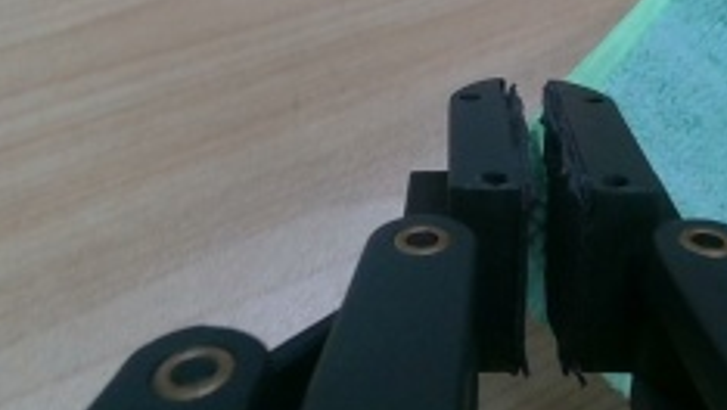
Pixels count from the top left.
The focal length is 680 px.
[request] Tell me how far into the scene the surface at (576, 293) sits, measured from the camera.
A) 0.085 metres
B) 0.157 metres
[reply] A
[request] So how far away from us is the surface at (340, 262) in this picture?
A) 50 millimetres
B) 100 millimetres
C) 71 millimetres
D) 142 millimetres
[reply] D
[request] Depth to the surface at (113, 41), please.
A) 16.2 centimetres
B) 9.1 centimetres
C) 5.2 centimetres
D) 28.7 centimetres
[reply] A
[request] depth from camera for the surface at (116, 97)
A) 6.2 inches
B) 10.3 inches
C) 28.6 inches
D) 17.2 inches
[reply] A
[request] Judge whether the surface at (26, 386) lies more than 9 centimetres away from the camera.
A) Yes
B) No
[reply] A
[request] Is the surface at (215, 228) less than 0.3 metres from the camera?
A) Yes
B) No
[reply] A
